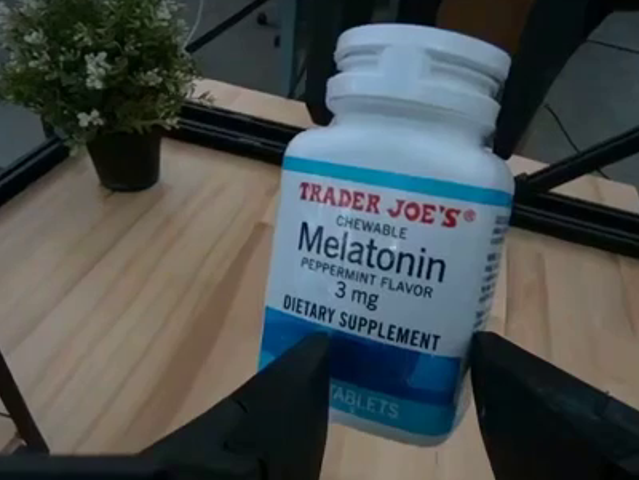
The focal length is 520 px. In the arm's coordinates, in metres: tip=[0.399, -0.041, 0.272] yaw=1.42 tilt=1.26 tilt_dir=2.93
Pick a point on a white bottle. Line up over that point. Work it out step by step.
White bottle: at (395, 186)
Spot straight below the gripper: (408, 360)
Error right in the image ≈ -0.009 m
Error up in the image ≈ 0.015 m
Image right, in the arm's axes = (cos(yaw), sin(yaw)) = (cos(1.42), sin(1.42)) = (0.150, 0.989)
Image up, in the arm's axes = (-sin(yaw), cos(yaw)) = (-0.989, 0.150)
Move = error right × image right + error up × image up = -0.009 × (0.150, 0.989) + 0.015 × (-0.989, 0.150) = (-0.016, -0.007) m
Goal = tip + move = (0.399, -0.041) + (-0.016, -0.007) = (0.383, -0.048) m
Length of the move = √((-0.016)² + (-0.007)²) = 0.017 m
Lined up already (within 0.02 m)? 0.017 < 0.02, so yes
